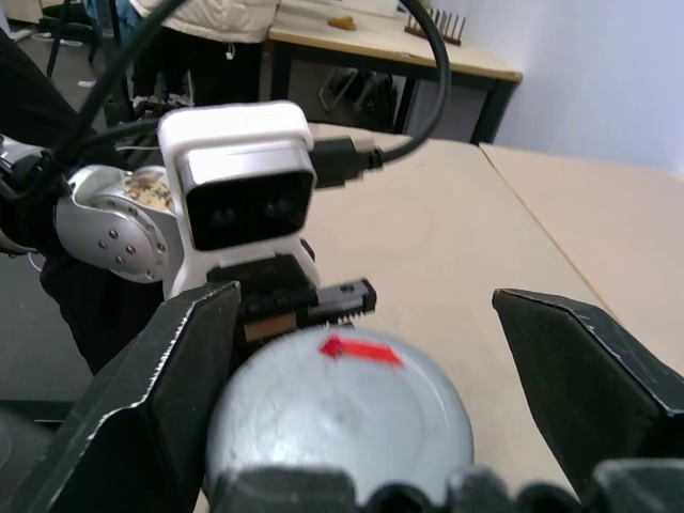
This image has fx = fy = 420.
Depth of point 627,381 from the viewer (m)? Approximately 0.061 meters.
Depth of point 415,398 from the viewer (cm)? Roughly 7.8 centimeters.
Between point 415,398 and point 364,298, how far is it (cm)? They're about 9.5 centimeters apart.
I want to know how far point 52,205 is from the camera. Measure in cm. The depth is 22.4 centimeters.
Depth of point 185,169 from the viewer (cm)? 12.0 centimeters or so.
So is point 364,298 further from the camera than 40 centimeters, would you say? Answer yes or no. no
